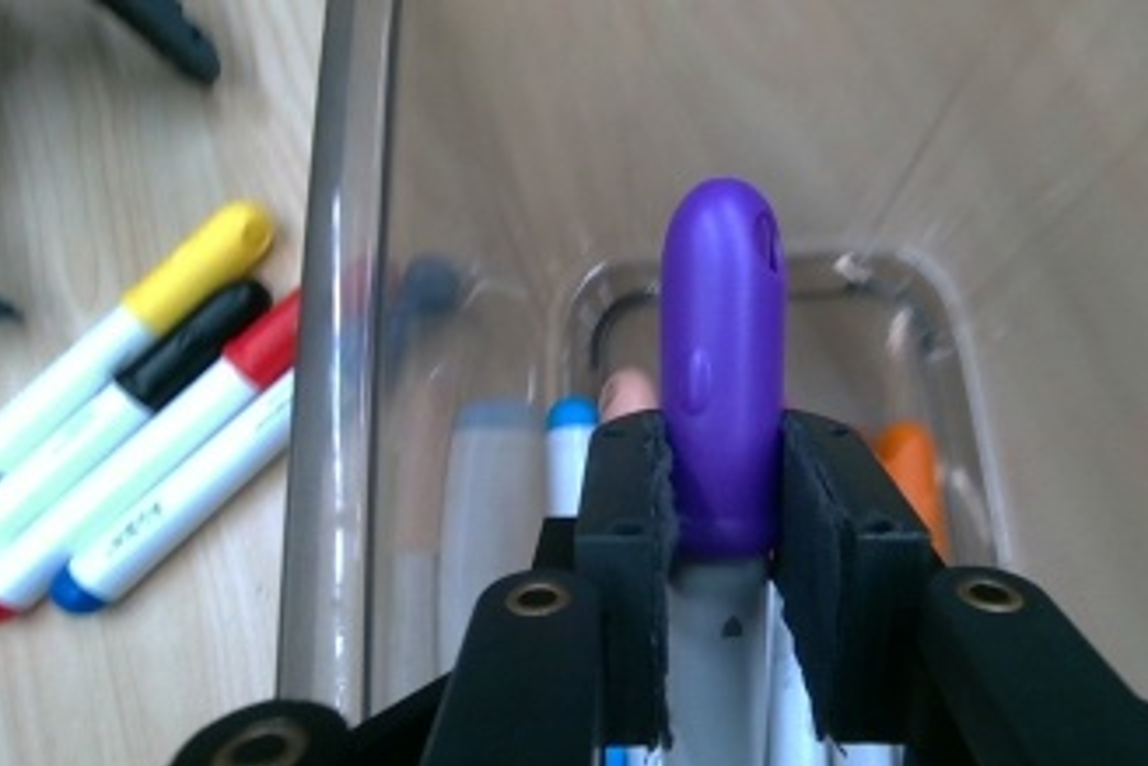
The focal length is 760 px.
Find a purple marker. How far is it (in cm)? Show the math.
Position in the image: (722, 376)
Edge pixels: (724, 180), (724, 557)
Apparent span = 557 - 180 = 377 px
True span ≈ 5.3 cm
Distance = focal length × true span / apparent span = 760 × 5.3 / 377 = 10.7 cm
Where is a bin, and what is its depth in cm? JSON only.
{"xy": [344, 351], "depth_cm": 9.2}
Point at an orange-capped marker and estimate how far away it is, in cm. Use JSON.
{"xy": [915, 463], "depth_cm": 20.3}
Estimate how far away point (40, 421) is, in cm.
20.5
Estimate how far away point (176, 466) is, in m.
0.205
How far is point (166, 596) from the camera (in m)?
0.208
